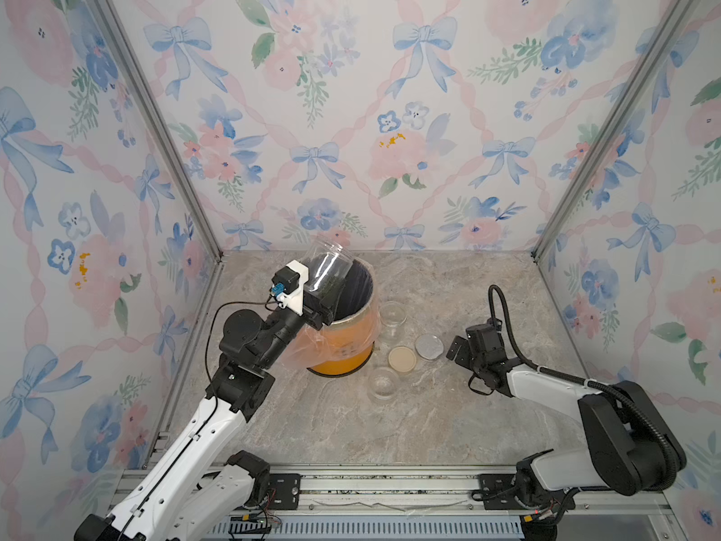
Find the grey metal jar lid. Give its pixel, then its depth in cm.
(429, 347), 99.0 cm
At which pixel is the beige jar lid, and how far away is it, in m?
(402, 359), 0.954 m
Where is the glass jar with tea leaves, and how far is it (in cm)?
(393, 315), 94.2 cm
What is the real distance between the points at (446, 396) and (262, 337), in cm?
60.6
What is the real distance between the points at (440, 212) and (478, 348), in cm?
55.5
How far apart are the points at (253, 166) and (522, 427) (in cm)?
103.6
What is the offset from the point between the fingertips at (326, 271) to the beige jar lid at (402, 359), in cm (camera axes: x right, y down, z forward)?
18.3, 23.5, 31.8
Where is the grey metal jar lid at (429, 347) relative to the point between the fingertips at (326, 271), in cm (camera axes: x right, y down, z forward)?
26.7, 20.6, 35.3
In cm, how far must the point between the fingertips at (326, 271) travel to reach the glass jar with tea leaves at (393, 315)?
36.0
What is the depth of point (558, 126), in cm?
91.7
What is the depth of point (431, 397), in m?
0.90
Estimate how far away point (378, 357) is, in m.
0.97
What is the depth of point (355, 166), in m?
1.02
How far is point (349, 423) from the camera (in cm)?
86.0
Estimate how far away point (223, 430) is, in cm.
47.7
